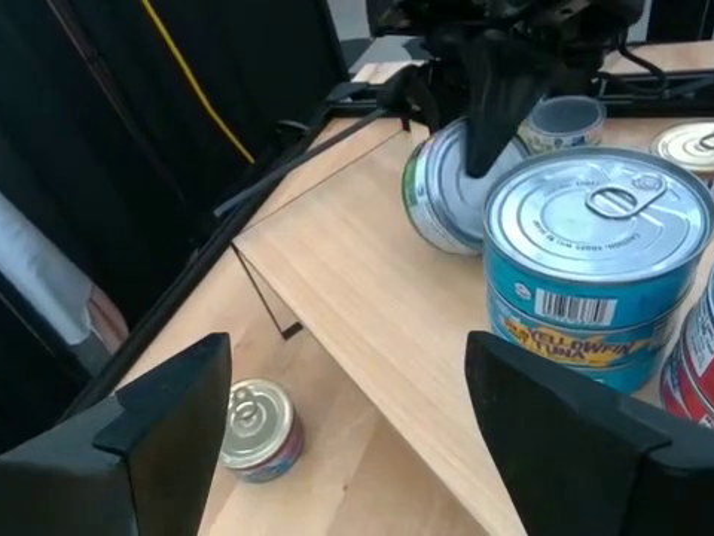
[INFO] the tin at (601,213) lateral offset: 12.0 cm to the right
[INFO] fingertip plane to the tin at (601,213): 10.6 cm
